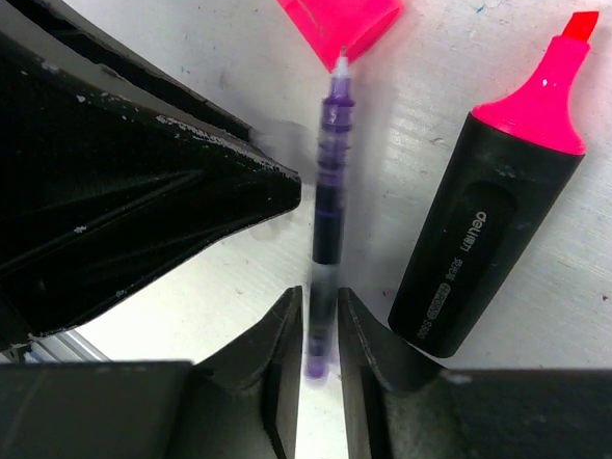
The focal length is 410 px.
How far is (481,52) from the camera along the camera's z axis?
0.330 ft

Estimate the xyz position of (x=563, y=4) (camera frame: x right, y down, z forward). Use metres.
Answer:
(0.058, -0.051, 0.089)

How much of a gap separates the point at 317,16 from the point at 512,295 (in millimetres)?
96

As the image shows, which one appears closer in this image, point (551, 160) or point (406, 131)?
point (551, 160)

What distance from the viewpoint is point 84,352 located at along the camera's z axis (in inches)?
11.47

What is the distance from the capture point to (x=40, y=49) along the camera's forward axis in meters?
0.07

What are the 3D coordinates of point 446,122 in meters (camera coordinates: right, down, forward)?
(0.039, -0.030, 0.111)

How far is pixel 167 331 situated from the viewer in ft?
0.75

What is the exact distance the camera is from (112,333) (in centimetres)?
26.4

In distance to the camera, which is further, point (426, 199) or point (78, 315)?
point (426, 199)

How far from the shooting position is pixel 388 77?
11.5cm

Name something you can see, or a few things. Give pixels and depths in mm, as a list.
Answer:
- highlighter (481, 243): 104 mm
- purple pen (330, 161): 125 mm

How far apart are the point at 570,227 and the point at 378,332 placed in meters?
0.06

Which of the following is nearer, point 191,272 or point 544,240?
point 544,240

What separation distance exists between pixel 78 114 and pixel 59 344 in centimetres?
29.0

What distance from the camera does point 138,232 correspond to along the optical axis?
0.10 meters

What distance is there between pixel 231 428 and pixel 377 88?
100 mm

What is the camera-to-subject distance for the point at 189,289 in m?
0.20
